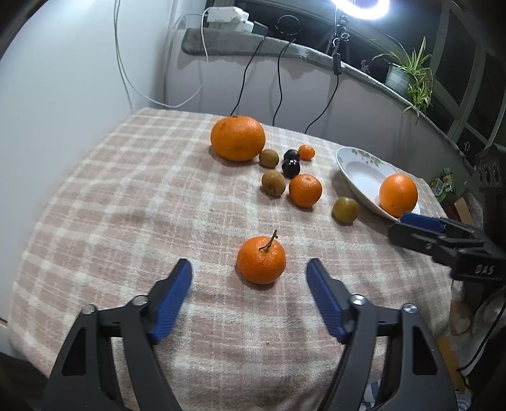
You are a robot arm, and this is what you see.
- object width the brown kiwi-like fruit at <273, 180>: 3.0 cm.
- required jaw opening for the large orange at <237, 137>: 7.1 cm.
